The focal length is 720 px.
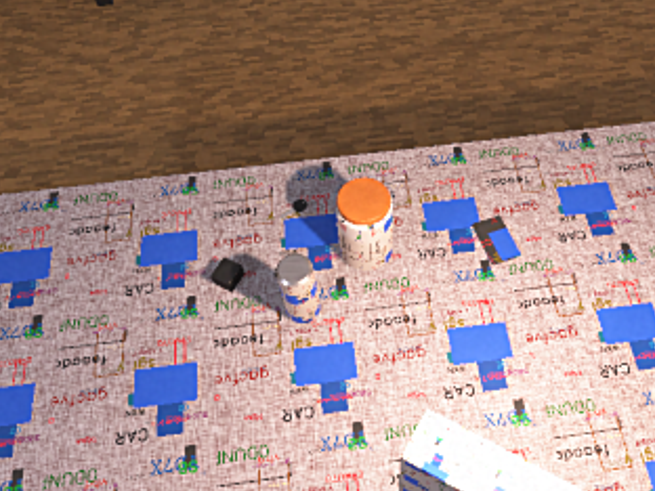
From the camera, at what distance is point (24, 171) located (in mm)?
2366

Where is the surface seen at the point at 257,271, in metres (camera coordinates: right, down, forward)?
(-0.114, 0.043, 1.193)

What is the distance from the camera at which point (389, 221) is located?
1083 mm

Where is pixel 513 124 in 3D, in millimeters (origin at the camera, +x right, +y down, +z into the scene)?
(612, -398, 2325)

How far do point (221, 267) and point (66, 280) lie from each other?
0.26 meters

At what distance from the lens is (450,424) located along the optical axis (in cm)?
68.0

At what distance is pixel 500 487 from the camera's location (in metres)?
0.65

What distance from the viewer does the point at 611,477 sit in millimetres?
982

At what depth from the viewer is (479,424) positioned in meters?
1.03

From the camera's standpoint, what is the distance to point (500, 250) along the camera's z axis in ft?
3.86

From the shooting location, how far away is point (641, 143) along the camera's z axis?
1.27 m

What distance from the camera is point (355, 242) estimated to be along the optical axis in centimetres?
110.0

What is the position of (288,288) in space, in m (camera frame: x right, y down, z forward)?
(-0.054, 0.061, 1.035)
